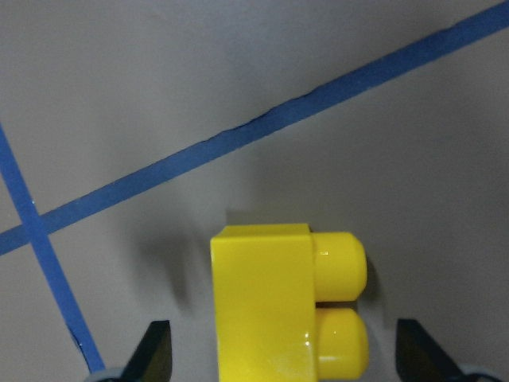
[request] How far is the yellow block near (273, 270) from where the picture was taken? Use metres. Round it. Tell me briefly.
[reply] 0.14 m.
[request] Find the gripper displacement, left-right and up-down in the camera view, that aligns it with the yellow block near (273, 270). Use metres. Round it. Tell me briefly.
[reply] 0.01 m to the left and 0.03 m up, roughly.
